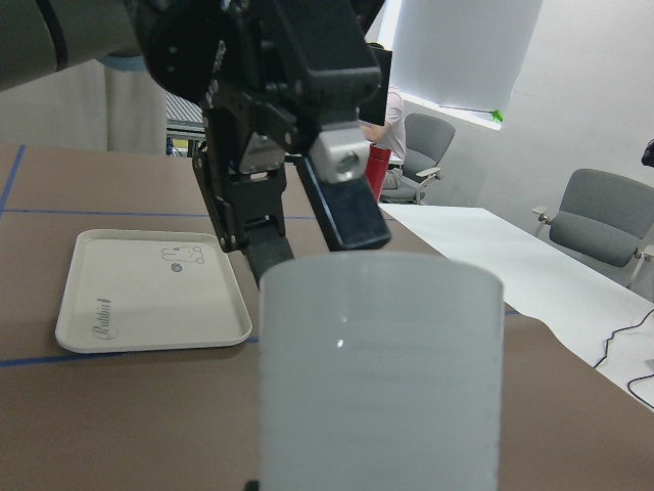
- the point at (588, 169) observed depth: 97.6 in.
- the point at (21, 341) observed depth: 20.2 in.
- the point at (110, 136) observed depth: 65.8 in.
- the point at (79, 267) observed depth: 26.1 in.
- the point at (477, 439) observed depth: 4.7 in.
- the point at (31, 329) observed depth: 21.0 in.
